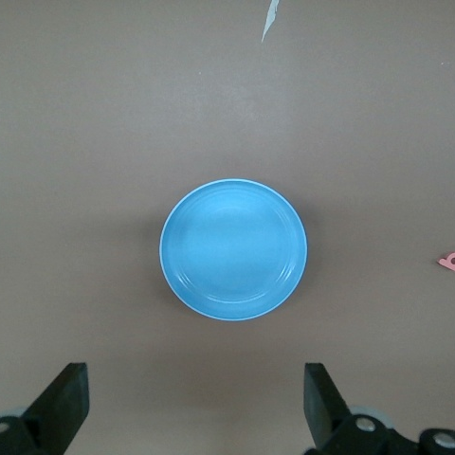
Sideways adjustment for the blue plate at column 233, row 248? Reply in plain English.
2.9 cm right.
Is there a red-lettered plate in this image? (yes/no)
No.
